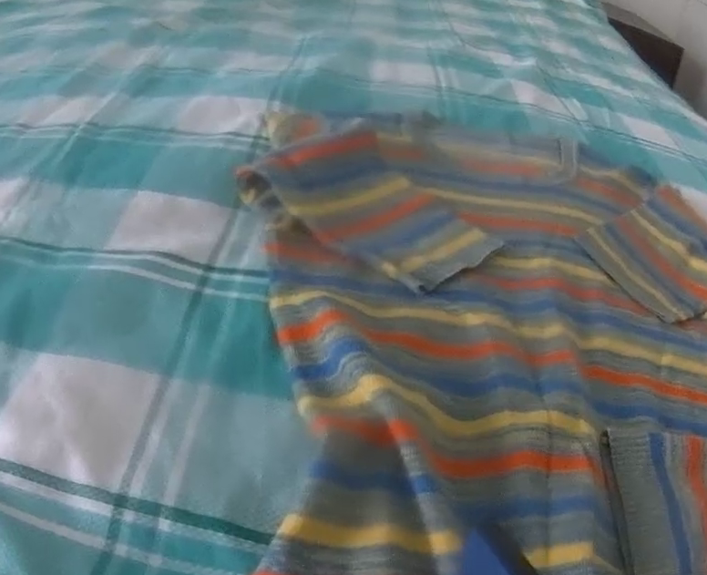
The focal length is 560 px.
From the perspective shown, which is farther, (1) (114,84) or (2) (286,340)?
(1) (114,84)

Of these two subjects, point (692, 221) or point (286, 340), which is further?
point (692, 221)

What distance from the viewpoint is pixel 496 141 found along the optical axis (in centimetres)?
52.4

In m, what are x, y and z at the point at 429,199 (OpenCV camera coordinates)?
(0.061, -0.069, 0.436)

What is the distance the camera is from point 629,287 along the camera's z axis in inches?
15.59

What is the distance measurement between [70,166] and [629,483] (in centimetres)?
45.6

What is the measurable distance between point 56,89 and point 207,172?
0.881 feet

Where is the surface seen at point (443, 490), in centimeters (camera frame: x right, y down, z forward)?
(4.2, 8.7, 23.6)

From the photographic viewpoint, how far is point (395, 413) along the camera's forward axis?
10.17 inches

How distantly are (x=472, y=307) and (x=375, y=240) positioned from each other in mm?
82

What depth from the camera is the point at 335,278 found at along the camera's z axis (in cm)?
35.2

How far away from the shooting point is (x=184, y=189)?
1.344 feet

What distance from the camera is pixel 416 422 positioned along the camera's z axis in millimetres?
263

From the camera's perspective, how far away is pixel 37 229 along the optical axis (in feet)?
1.165

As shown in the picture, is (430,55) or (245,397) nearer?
(245,397)

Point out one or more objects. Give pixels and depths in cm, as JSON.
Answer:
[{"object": "striped knit sweater", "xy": [500, 347], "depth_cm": 32.4}, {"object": "teal checked bed cover", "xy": [7, 310], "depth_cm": 29.3}]

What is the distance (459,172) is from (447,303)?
6.65 inches

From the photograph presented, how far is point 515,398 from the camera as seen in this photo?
295 millimetres
